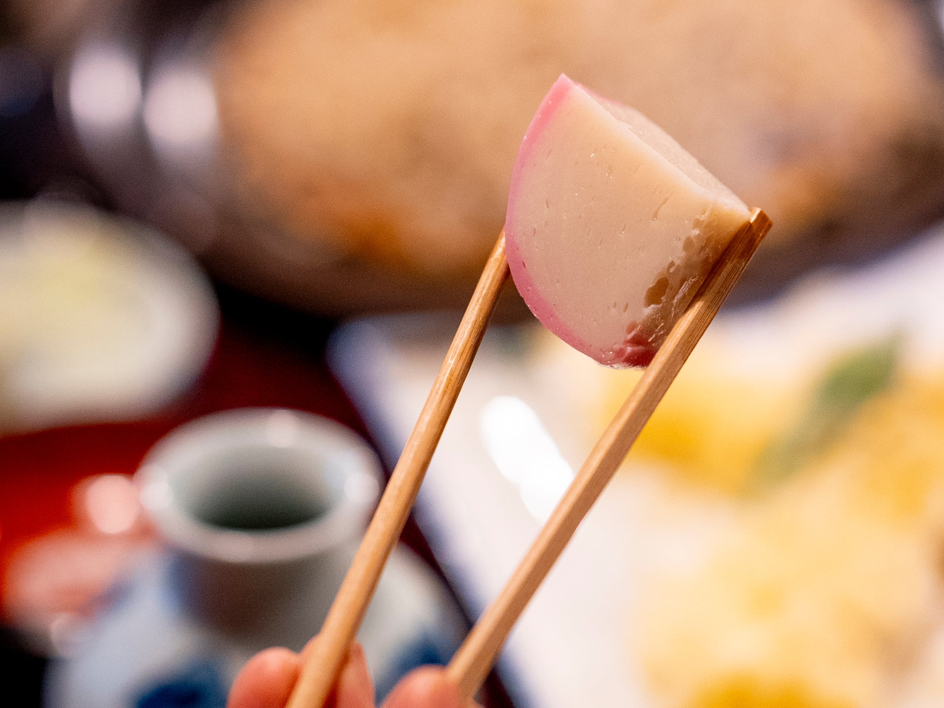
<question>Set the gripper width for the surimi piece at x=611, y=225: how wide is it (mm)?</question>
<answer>38 mm</answer>
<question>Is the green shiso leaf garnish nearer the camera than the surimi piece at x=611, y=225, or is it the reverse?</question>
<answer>the surimi piece</answer>
